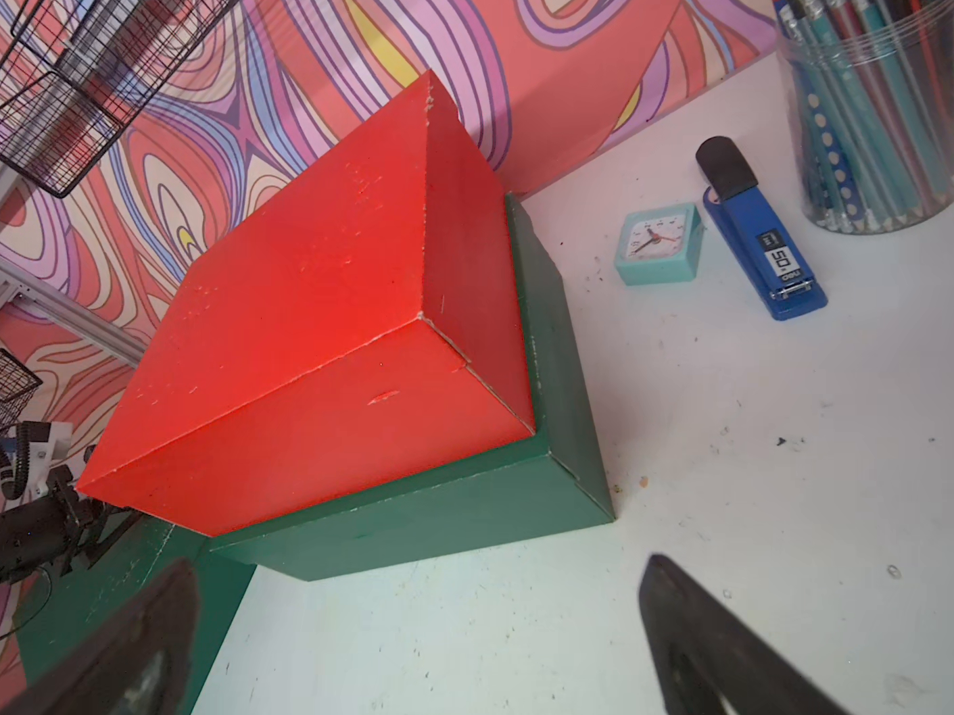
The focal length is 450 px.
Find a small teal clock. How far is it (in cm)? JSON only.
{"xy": [658, 251], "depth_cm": 40.5}
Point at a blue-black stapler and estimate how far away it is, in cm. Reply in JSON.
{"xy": [739, 209], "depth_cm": 35.2}
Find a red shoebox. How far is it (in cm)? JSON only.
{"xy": [333, 367], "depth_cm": 23.2}
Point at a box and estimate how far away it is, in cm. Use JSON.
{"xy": [522, 490], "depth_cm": 29.5}
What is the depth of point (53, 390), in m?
0.783
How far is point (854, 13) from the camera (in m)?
0.241
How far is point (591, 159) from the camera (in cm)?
57.9
